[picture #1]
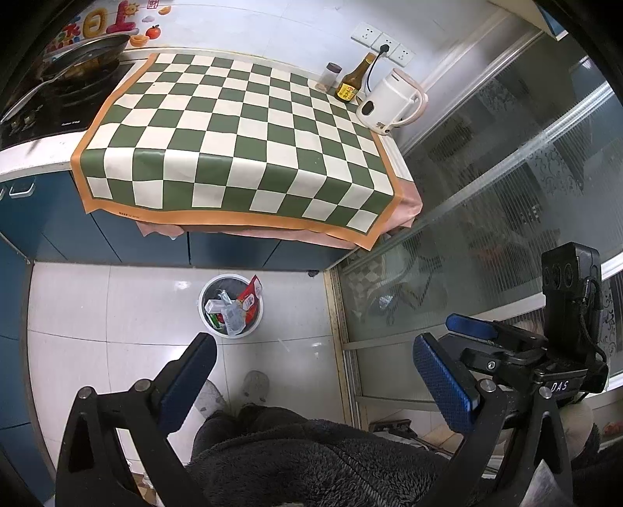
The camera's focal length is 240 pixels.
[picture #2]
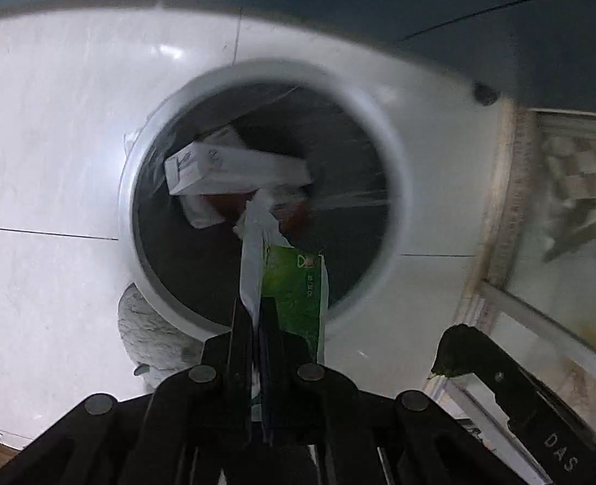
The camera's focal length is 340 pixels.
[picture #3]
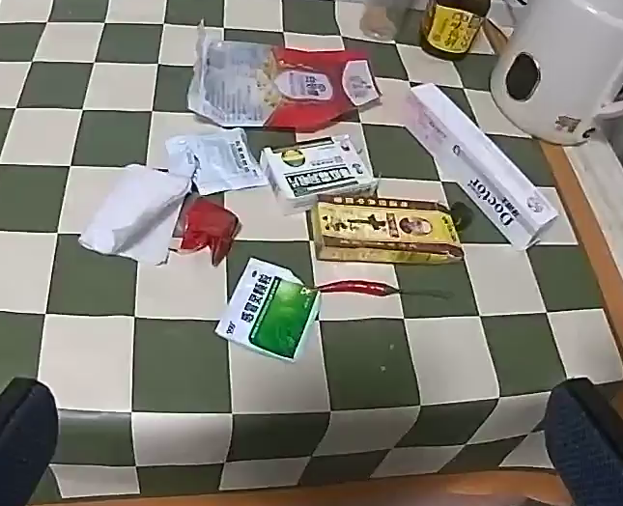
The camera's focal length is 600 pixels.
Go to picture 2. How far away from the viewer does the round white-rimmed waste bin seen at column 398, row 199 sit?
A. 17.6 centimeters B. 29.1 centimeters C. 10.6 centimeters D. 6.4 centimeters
B. 29.1 centimeters
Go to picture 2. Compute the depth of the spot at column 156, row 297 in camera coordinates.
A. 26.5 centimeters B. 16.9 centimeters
A. 26.5 centimeters
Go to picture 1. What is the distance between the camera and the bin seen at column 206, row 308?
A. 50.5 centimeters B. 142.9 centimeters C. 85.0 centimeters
C. 85.0 centimeters
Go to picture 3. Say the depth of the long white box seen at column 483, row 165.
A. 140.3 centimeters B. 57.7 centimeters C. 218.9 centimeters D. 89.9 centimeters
B. 57.7 centimeters
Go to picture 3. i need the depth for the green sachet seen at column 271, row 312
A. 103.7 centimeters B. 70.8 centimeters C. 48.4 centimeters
C. 48.4 centimeters
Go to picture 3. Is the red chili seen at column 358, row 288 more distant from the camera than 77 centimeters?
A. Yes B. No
B. No
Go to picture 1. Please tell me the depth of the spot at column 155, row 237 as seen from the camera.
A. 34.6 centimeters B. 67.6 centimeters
B. 67.6 centimeters
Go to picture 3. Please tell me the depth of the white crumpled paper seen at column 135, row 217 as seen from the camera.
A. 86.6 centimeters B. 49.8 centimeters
B. 49.8 centimeters
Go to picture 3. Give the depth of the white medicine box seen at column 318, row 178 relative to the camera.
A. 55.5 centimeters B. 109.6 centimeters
A. 55.5 centimeters
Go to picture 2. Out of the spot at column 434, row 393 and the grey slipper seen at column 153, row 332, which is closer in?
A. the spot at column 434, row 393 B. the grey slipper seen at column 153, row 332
B. the grey slipper seen at column 153, row 332
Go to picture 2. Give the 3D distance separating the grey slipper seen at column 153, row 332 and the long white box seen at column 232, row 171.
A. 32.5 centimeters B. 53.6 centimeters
A. 32.5 centimeters
